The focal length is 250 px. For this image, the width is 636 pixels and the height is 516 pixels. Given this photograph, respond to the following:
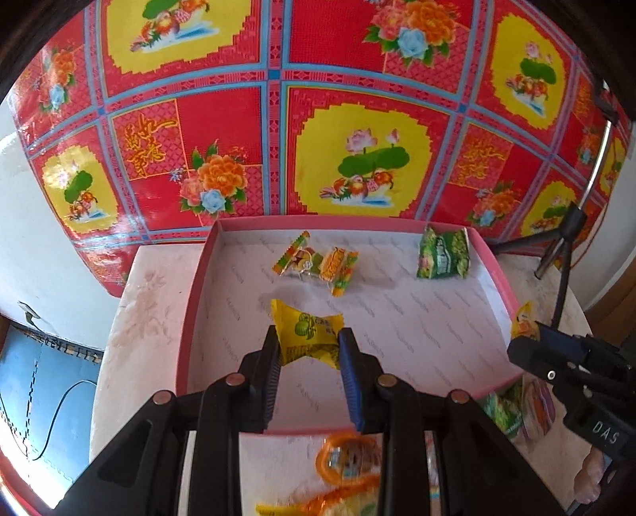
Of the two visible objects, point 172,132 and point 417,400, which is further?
point 172,132

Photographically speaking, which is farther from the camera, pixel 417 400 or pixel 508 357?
pixel 508 357

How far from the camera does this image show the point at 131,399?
12.5 cm

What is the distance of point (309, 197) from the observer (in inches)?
8.05

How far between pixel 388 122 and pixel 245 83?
0.353 ft

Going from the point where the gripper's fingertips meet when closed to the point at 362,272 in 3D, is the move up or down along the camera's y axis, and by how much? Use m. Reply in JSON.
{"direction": "up", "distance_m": 0.033}

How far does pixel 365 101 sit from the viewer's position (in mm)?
139

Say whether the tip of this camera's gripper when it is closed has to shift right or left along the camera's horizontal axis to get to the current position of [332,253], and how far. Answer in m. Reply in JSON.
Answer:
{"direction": "right", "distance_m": 0.020}

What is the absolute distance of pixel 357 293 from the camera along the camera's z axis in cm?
20.2

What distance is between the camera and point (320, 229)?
0.742 ft

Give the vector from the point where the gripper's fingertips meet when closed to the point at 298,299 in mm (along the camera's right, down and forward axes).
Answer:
(-7, -11, 64)

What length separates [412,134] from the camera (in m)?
0.158

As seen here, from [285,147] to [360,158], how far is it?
2.36 inches

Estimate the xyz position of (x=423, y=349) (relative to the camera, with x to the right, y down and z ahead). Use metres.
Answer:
(0.092, 0.063, 0.172)

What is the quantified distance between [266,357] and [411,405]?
58mm

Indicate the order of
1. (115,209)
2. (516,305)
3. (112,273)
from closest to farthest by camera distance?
(516,305)
(115,209)
(112,273)

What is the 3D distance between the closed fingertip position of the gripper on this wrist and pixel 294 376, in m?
0.046

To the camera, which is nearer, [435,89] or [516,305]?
[435,89]

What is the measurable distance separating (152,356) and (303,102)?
0.219 m

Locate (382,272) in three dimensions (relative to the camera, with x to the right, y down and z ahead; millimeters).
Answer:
(69, 2, 218)

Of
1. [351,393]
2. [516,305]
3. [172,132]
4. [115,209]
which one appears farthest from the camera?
[115,209]

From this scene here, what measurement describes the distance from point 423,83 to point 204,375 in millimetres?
264

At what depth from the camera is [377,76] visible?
0.123 metres

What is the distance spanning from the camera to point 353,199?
0.683 feet

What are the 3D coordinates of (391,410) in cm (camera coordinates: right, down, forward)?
(2.6, 4.4, 6.4)

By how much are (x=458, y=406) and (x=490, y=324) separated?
0.184 meters

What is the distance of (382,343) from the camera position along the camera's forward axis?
0.571 ft
